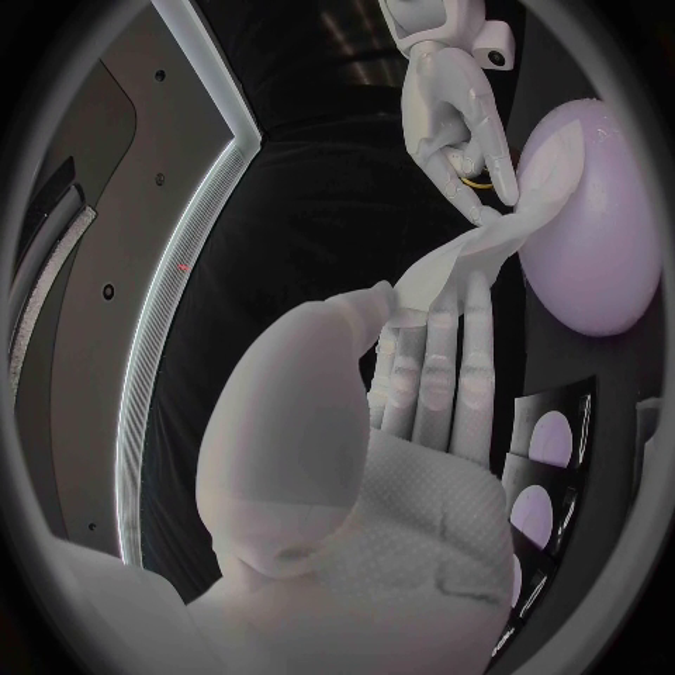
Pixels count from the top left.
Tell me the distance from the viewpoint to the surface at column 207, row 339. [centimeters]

86.0 centimeters.

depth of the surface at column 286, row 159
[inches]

43.6 inches.

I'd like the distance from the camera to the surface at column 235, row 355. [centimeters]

78.2 centimeters.

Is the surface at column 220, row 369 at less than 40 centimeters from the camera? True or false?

False.

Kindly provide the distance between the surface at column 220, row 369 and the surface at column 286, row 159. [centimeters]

119.9 centimeters.

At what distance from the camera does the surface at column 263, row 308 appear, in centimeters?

80.3 centimeters.

